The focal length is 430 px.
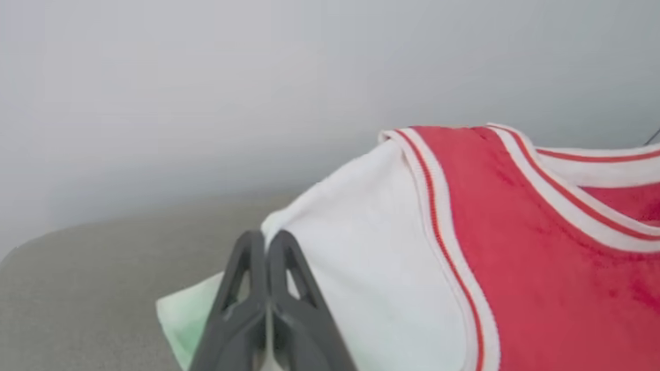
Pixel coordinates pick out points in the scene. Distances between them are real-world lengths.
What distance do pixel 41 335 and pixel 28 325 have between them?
1.9 centimetres

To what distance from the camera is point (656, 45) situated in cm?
57.6

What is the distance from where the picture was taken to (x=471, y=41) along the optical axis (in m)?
0.530

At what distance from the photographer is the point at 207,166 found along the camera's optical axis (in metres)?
0.634

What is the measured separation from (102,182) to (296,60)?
1.177ft

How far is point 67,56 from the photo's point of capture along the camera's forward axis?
452 mm

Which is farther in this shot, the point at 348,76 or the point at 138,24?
the point at 348,76

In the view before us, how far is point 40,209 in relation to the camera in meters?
0.621

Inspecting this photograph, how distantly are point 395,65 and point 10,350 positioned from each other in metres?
0.518

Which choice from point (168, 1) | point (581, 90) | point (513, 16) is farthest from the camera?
point (581, 90)

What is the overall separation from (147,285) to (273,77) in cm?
28.2

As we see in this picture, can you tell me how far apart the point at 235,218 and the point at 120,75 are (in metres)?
0.220

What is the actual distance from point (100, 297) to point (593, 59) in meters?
0.644

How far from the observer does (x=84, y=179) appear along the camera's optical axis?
61.6 centimetres

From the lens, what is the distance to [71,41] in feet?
1.438

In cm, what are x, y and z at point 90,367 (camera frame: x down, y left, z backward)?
(17.0, 22.1, -37.6)

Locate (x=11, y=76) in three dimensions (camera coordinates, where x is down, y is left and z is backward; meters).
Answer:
(-0.129, 0.373, -0.456)

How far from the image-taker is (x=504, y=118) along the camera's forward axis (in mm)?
644

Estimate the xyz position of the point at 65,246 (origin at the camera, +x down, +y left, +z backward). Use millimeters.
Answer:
(68, 290, -441)

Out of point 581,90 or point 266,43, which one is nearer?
point 266,43

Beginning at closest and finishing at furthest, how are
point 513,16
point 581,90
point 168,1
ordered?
point 168,1 → point 513,16 → point 581,90

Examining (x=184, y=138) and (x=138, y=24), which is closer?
(x=138, y=24)

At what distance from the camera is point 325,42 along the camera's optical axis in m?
0.497
